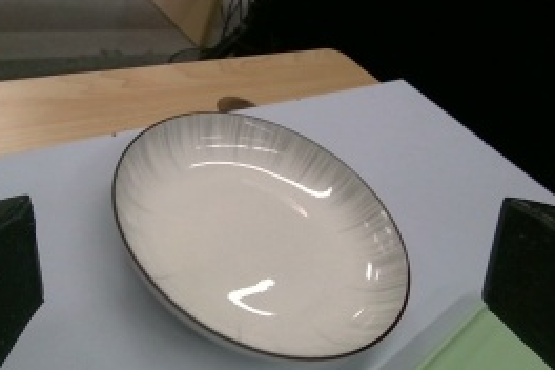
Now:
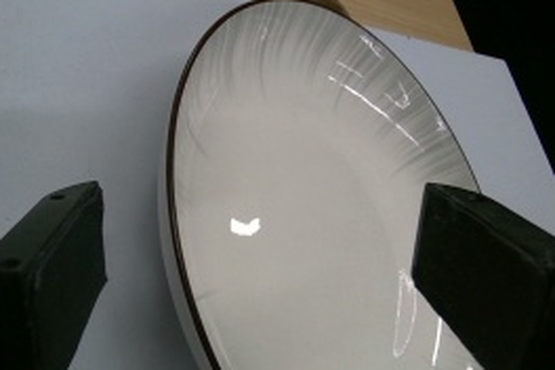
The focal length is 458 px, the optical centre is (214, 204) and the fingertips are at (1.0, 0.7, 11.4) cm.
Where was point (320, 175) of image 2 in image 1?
[241, 201]
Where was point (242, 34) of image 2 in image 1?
[149, 146]
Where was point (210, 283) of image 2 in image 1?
[167, 270]
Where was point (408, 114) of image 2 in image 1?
[286, 146]
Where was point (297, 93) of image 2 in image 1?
[204, 162]
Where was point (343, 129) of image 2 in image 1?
[250, 171]
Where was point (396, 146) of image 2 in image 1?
[290, 166]
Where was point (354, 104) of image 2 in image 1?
[248, 154]
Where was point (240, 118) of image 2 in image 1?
[171, 187]
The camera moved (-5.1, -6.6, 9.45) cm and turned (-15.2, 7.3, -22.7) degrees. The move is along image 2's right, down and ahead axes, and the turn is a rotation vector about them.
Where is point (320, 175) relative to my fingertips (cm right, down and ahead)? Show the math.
In image 1: (241, 201)
Lens distortion: small
Without the rotation = (241, 201) rotated by (15.2, -7.3, 22.7) degrees = (207, 79)
Shift in x = 207 − 320 = -113 px
Pixels from centre = 207 − 214 = -7 px
Depth = (focal length × move right − pixels from centre × move ahead) ÷ shift = (458 × (-5.1) − (-7) × 9.45) ÷ (-113) = (-2335.8 − (-66.15)) ÷ (-113) = -2269.65 ÷ (-113) = 20.1 cm
Right of the camera = (x − centre x) × depth ÷ focal length = (320 − 214) × 20.1 ÷ 458 = 4.7 cm
Down from the camera = (y − centre y) × depth ÷ focal length = (175 − 204) × 20.1 ÷ 458 = -1.3 cm
Offset = (right, down, depth) − fingertips = (4.7, -1.3, 20.1) − (1.0, 0.7, 11.4) = (3.7, -2.0, 8.7) cm
If I closed now, would that point be between the fingertips? no
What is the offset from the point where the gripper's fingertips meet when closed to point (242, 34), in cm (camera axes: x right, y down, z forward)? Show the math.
In image 1: (149, 146)
Lens distortion: small
Without the rotation = (149, 146) rotated by (15.2, -7.3, 22.7) degrees = (138, -21)
Shift in x = 138 − 242 = -104 px
Pixels from centre = 138 − 214 = -76 px
Depth = (focal length × move right − pixels from centre × move ahead) ÷ shift = (458 × (-5.1) − (-76) × 9.45) ÷ (-104) = (-2335.8 − (-718.2)) ÷ (-104) = -1617.6 ÷ (-104) = 15.6 cm
Right of the camera = (x − centre x) × depth ÷ focal length = (242 − 214) × 15.6 ÷ 458 = 1.0 cm
Down from the camera = (y − centre y) × depth ÷ focal length = (34 − 204) × 15.6 ÷ 458 = -5.8 cm
Offset = (right, down, depth) − fingertips = (1.0, -5.8, 15.6) − (1.0, 0.7, 11.4) = (0.0, -6.5, 4.2) cm
If I closed now, would that point be between the fingertips? no
